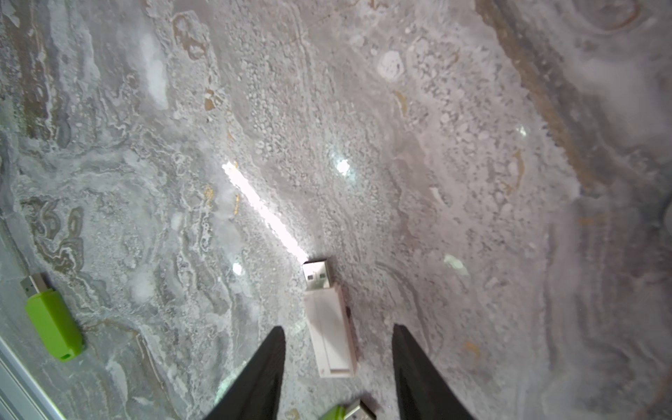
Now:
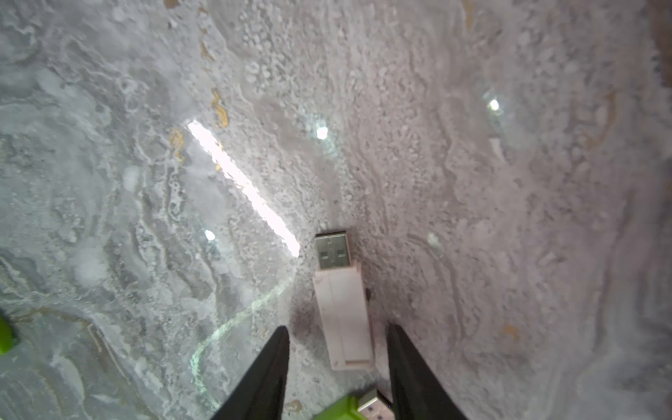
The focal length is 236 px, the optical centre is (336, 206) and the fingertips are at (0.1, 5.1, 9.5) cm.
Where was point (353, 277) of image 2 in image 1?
[333, 295]
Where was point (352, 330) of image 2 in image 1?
[334, 341]
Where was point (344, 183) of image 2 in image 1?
[325, 222]
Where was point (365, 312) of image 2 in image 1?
[344, 326]
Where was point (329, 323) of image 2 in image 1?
[315, 335]
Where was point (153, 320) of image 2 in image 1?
[184, 332]
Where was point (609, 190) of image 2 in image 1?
[532, 225]
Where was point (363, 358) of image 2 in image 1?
[344, 368]
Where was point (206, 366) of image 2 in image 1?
[222, 374]
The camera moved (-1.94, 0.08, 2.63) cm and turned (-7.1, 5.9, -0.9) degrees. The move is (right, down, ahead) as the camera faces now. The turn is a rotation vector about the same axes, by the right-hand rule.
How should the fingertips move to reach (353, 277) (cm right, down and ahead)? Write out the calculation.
Match in image 1: (333, 295)
Lens distortion: small
Corrected for the turn = (333, 295) rotated by (7.1, -5.9, 0.9) degrees = (308, 263)
Disparity in x = 308 - 353 = -45 px
Pixels from centre = 308 - 336 = -28 px
Depth = (focal length * move right - pixels from centre * move ahead) / disparity = (236 * (-1.94) - (-28) * 2.63) / (-45) = (-457.84 - (-73.64)) / (-45) = -384.2 / (-45) = 8.5 cm
Right of the camera: about 0.6 cm
Down from the camera: about 2.4 cm
Offset = (right, down, depth) - fingertips = (0.6, 2.4, 8.5) - (0.1, 5.1, 9.5) = (0.5, -2.7, -1.0) cm
If I closed now, would that point be between the fingertips? no
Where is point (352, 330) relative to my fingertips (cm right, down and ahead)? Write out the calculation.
Match in image 1: (334, 341)
Lens distortion: small
Corrected for the turn = (334, 341) rotated by (7.1, -5.9, 0.9) degrees = (309, 305)
Disparity in x = 309 - 352 = -43 px
Pixels from centre = 309 - 336 = -27 px
Depth = (focal length * move right - pixels from centre * move ahead) / disparity = (236 * (-1.94) - (-27) * 2.63) / (-43) = (-457.84 - (-71.01)) / (-43) = -386.83 / (-43) = 9.0 cm
Right of the camera: about 0.6 cm
Down from the camera: about 4.4 cm
Offset = (right, down, depth) - fingertips = (0.6, 4.4, 9.0) - (0.1, 5.1, 9.5) = (0.5, -0.7, -0.5) cm
If I closed now, would that point be between the fingertips? yes
